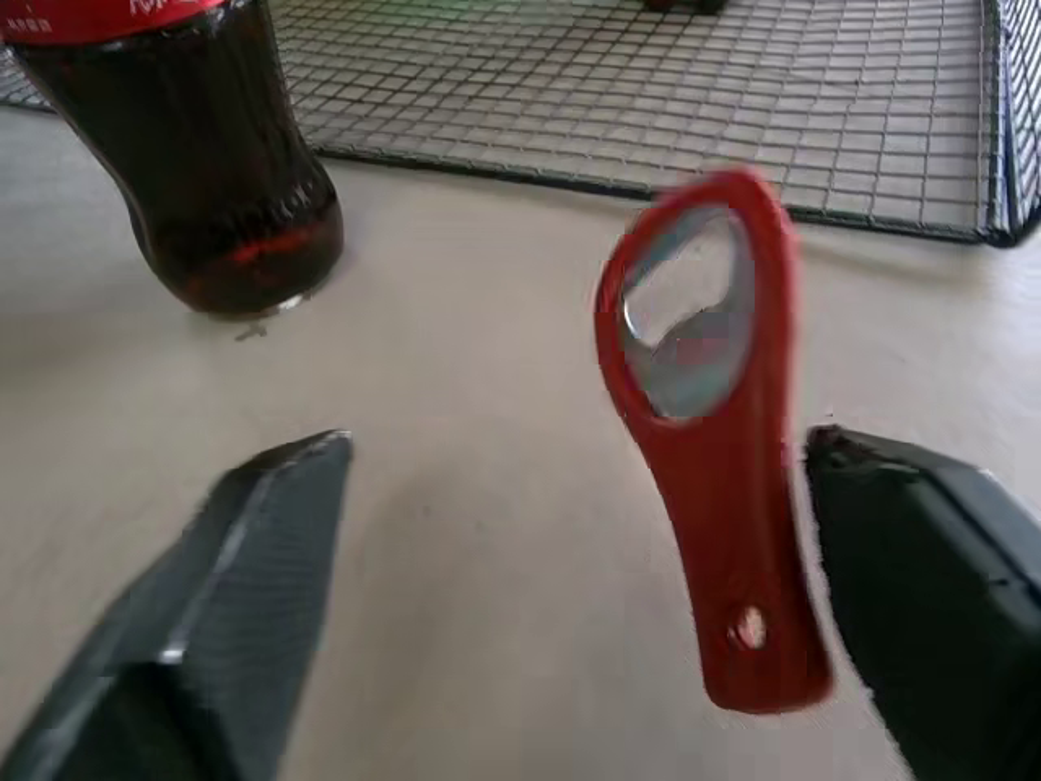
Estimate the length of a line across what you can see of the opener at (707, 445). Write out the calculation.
True span ≈ 7.3 cm
Edges: (686, 186), (730, 708)
Span in the image = √((730 − 686)² + (708 − 186)²) = 524 px
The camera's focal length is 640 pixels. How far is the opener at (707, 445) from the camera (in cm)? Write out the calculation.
Distance from the camera = focal length × true span / span in the image = 640 × 7.3 / 524 = 8.9 cm
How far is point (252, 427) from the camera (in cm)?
16.0
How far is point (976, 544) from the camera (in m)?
0.06
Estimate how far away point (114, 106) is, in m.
0.14
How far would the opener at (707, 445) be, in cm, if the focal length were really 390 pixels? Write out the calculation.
Distance from the camera = focal length × true span / span in the image = 390 × 7.3 / 524 = 5.4 cm
